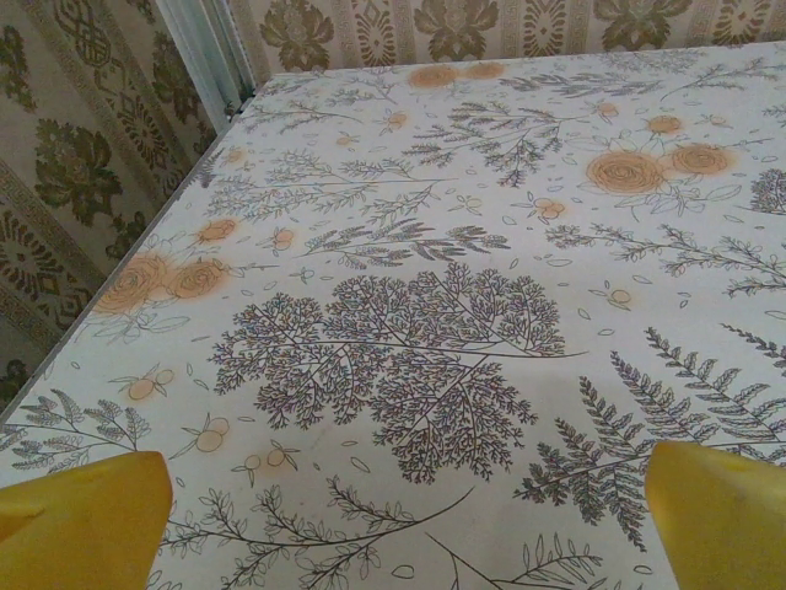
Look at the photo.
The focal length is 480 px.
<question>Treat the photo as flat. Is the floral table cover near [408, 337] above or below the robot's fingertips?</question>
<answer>The floral table cover near [408, 337] appears above the robot's fingertips in the photo.</answer>
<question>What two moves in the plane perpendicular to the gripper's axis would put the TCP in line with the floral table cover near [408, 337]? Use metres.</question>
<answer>The sideways and vertical offset from the gripper's axis to the floral table cover near [408, 337] is 0.003 m right and 0.037 m down.</answer>
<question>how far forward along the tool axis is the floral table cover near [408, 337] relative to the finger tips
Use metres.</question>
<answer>The forward distance from the fingertips along the approach axis to the floral table cover near [408, 337] is 0.113 m.</answer>
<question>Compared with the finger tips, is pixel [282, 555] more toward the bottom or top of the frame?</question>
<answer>Pixel [282, 555] is closer to the bottom edge than the finger tips.</answer>
